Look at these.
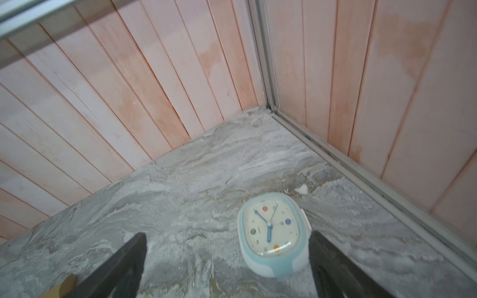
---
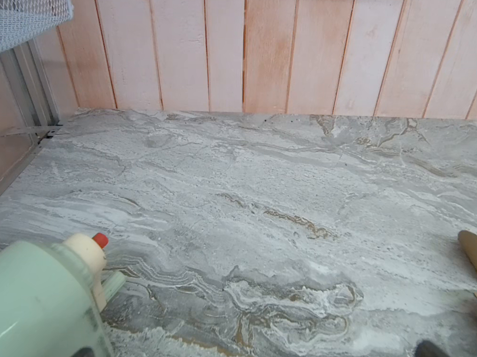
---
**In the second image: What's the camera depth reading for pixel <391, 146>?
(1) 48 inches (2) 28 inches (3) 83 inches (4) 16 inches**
(4)

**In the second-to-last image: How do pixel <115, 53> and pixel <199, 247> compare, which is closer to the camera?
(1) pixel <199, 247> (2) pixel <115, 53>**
(1)

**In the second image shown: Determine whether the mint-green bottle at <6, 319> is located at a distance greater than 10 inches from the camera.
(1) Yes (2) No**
(2)

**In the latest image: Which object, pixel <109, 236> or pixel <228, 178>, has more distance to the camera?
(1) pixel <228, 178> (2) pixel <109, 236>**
(1)

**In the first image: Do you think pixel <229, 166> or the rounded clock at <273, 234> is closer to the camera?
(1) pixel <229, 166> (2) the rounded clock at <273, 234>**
(2)

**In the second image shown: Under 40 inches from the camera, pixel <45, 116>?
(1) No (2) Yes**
(2)

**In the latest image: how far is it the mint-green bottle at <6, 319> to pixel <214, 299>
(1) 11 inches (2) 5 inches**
(2)

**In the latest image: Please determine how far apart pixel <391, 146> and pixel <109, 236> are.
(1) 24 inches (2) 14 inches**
(2)

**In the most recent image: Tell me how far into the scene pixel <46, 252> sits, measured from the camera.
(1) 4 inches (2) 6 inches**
(2)

